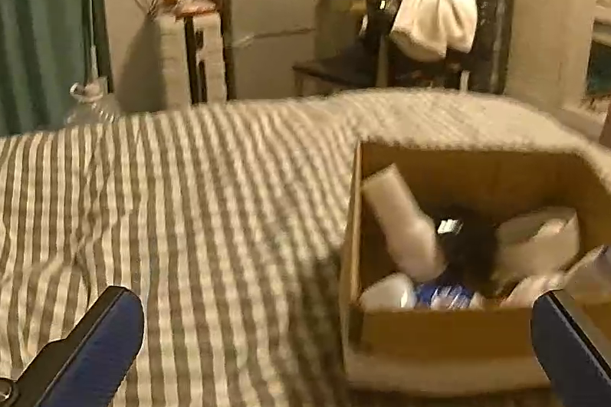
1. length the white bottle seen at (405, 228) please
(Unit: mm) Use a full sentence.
In the real world, the longest dimension of the white bottle seen at (405, 228) is about 101 mm.
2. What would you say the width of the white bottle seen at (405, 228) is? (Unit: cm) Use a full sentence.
The white bottle seen at (405, 228) has a width of 4.0 cm.
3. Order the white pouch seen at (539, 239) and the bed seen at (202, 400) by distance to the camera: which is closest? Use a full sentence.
Of the white pouch seen at (539, 239) and the bed seen at (202, 400), the shallower in depth is the bed.
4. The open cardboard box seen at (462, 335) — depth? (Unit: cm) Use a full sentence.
In this image, the depth of the open cardboard box seen at (462, 335) is roughly 25.0 cm.
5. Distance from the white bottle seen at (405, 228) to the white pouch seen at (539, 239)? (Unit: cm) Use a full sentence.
The real-world distance between the white pouch seen at (539, 239) and the white bottle seen at (405, 228) is approximately 11.8 cm.
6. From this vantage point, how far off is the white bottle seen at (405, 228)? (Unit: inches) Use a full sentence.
Relative to the camera, the white bottle seen at (405, 228) sits at a depth of 15.1 in.
